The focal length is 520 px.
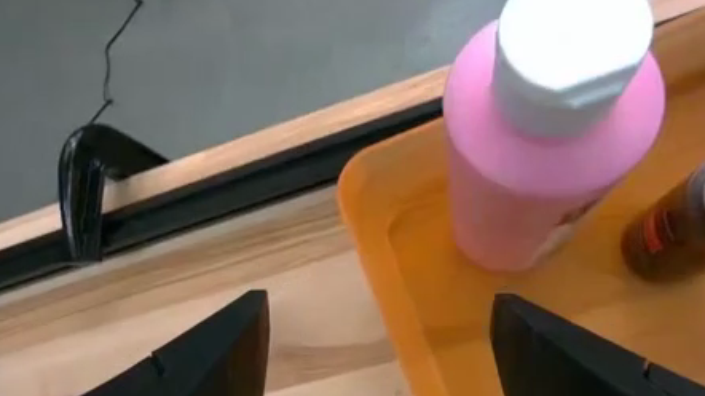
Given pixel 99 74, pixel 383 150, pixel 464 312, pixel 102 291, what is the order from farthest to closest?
pixel 99 74 > pixel 102 291 > pixel 464 312 > pixel 383 150

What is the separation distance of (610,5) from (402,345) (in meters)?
0.147

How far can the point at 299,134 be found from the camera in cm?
28.6

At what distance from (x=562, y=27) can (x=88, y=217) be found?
25.0 cm

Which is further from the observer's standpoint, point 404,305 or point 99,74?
point 99,74

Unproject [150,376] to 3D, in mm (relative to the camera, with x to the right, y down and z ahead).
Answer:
(-27, 24, 66)

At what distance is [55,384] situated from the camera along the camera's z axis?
0.276 m

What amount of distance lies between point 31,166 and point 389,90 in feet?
4.616

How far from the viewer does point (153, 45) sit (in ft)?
4.590

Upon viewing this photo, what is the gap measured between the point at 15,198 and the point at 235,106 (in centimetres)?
66.3

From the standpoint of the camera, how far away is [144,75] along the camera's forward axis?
1377 millimetres

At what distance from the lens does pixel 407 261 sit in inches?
10.07

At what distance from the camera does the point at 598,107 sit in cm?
10.5

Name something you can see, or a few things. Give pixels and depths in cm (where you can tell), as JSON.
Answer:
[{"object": "orange tray", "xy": [380, 238]}, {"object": "pink bottle", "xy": [551, 120], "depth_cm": 10.8}]

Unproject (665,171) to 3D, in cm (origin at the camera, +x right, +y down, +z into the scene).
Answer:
(14.4, -1.2, 24.4)

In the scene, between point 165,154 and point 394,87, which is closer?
point 394,87

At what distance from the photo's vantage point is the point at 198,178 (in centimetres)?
28.6

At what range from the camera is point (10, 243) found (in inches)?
11.62
